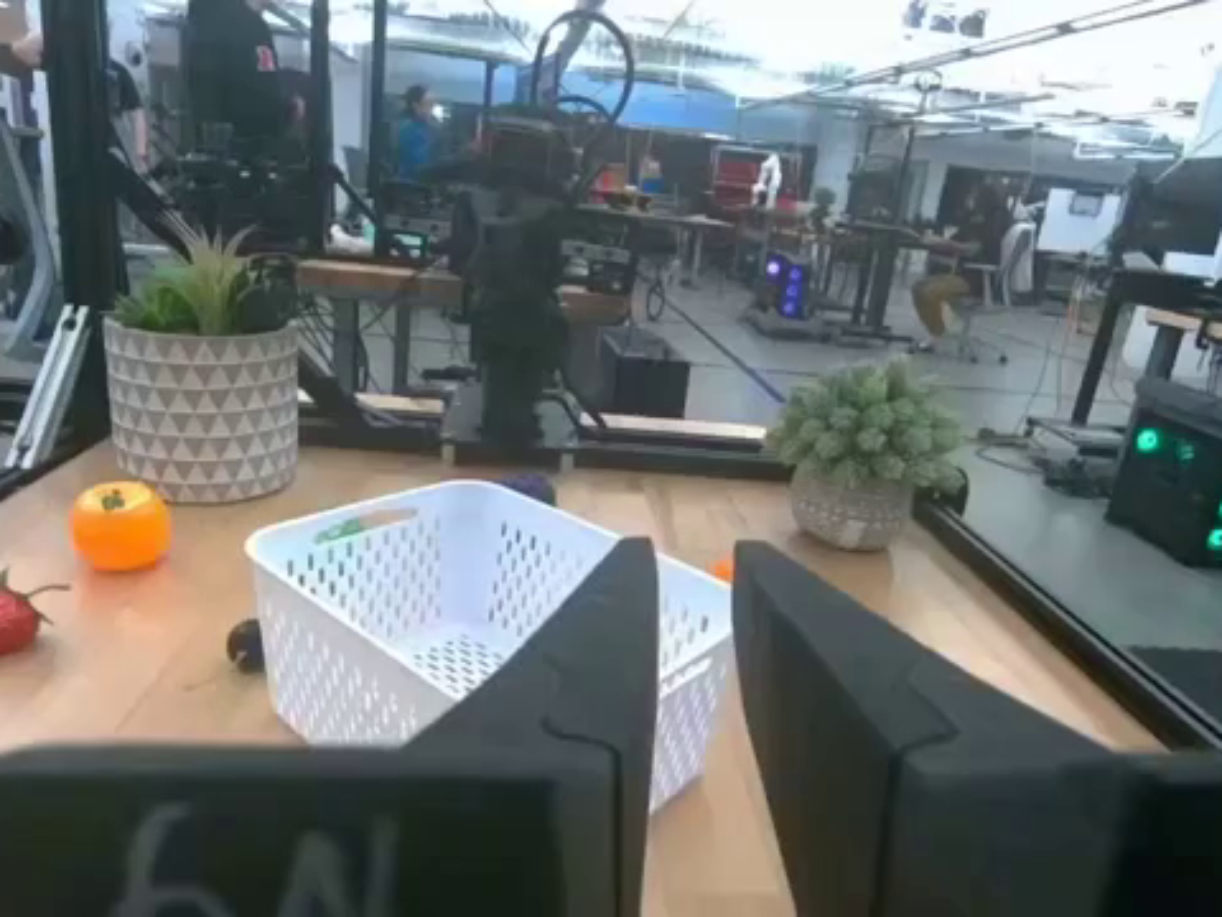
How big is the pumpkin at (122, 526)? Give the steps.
Real size ≈ 5.2 cm
Edge pixels: (122, 482), (122, 569)
Size in the image = 569 − 482 = 87 px
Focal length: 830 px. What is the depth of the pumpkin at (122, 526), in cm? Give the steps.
Depth = focal length × real size ÷ size in the image = 830 × 5.2 ÷ 87 = 49.6 cm
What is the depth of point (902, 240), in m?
4.796
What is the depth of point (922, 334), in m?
4.940
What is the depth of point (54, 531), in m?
0.541
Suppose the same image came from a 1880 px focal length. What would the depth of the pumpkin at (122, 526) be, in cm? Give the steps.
Depth = focal length × real size ÷ size in the image = 1880 × 5.2 ÷ 87 = 112.4 cm
